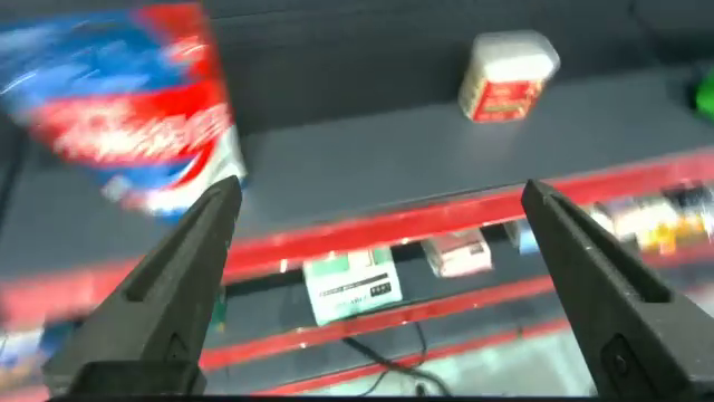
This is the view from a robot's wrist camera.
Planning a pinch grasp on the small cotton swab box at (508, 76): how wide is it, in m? 0.086m.
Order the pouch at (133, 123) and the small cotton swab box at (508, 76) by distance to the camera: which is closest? The pouch.
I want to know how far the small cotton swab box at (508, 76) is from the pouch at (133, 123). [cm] 35.8cm.
